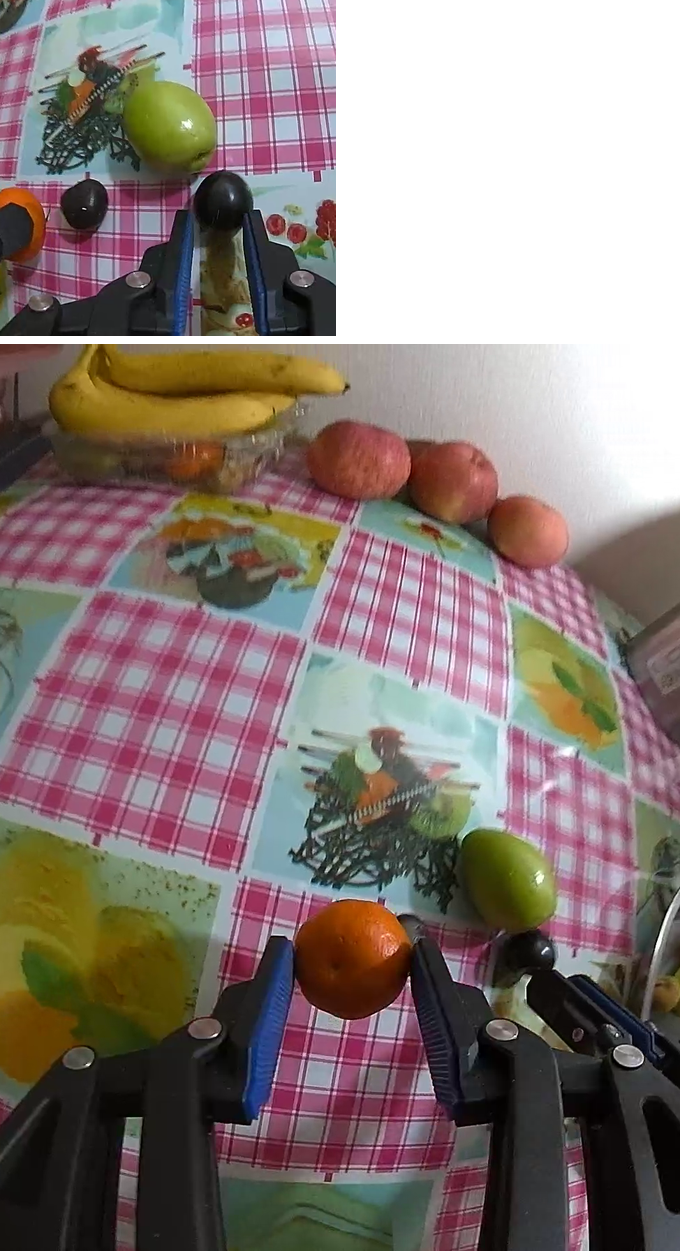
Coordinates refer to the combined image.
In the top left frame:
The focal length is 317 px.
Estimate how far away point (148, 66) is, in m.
0.182
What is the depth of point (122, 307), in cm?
6.4
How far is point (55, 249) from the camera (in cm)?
16.2
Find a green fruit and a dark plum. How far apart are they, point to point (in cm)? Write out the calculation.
Green fruit: at (171, 127), depth ≈ 13.1 cm
Dark plum: at (222, 199), depth ≈ 13.0 cm
Gap across the image ≈ 3.7 cm
Depth gap = 13.1 − 13.0 = 0.1 cm
Total distance = √(gap across the image² + depth gap²) = √(3.7² + 0.1²) = 3.7 cm
